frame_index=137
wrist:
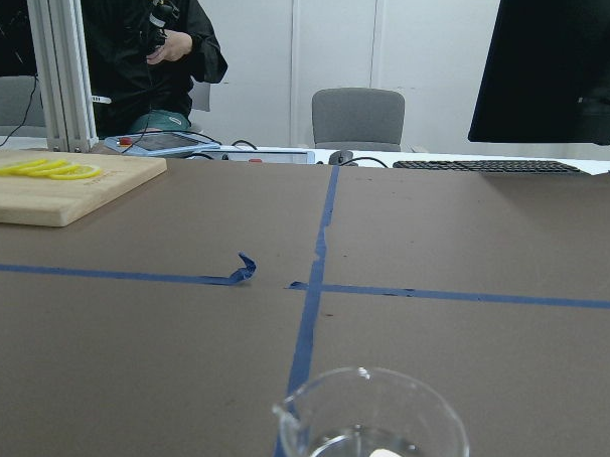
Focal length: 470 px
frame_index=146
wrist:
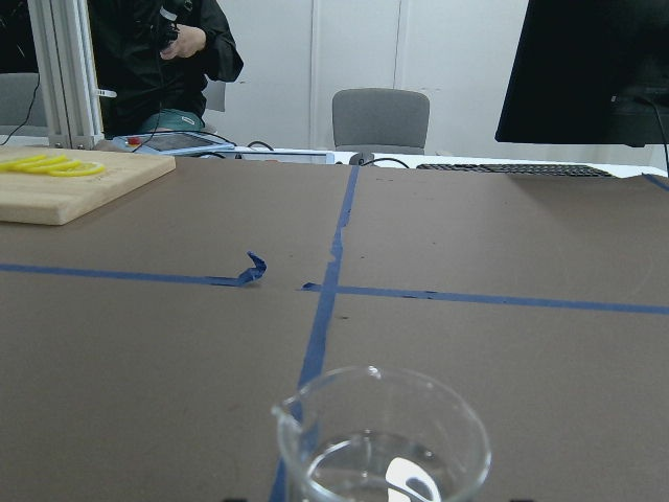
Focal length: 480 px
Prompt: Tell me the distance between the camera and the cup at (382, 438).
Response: Around 0.198 m.

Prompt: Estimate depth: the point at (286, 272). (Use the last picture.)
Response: Around 0.345 m.

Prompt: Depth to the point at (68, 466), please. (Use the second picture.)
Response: Around 0.178 m.

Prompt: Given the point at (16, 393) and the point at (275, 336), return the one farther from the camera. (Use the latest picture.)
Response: The point at (275, 336).

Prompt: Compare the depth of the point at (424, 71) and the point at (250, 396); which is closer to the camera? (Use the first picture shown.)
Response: The point at (250, 396).

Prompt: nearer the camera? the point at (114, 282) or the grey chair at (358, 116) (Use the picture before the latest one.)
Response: The point at (114, 282).

